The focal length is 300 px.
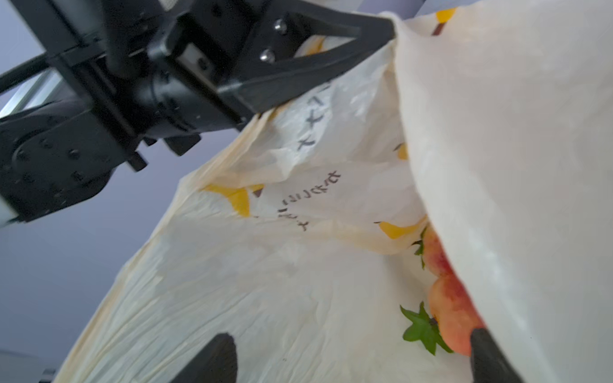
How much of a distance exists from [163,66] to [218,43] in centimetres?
2.8

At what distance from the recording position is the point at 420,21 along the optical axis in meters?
0.130

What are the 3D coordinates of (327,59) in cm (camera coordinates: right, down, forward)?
(1.0, -5.8, 13.9)

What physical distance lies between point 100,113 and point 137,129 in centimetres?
2.7

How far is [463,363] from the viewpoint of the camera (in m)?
0.225

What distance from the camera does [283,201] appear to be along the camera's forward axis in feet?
0.607

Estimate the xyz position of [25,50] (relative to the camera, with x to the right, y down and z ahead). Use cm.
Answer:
(-38.5, -18.6, 46.8)

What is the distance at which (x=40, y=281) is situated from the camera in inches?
22.86

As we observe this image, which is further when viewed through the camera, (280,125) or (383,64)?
(280,125)

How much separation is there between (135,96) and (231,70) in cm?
9.6

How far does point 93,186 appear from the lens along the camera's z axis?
22.7 centimetres

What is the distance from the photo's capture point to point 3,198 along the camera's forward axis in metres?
0.216

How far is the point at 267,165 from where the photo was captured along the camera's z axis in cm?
16.2

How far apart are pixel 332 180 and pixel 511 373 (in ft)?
0.411

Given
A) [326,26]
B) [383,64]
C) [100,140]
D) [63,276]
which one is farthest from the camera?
[63,276]

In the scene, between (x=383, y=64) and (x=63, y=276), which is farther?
(x=63, y=276)

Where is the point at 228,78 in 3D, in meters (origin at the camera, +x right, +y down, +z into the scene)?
(-0.038, -0.054, 0.156)

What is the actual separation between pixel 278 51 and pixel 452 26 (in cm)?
8.7

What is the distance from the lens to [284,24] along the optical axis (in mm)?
162

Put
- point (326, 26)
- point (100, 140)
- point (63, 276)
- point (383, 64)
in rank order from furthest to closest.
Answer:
point (63, 276) > point (100, 140) > point (326, 26) > point (383, 64)

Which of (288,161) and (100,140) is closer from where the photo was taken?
(288,161)

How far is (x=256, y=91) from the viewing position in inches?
5.99

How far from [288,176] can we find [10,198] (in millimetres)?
183
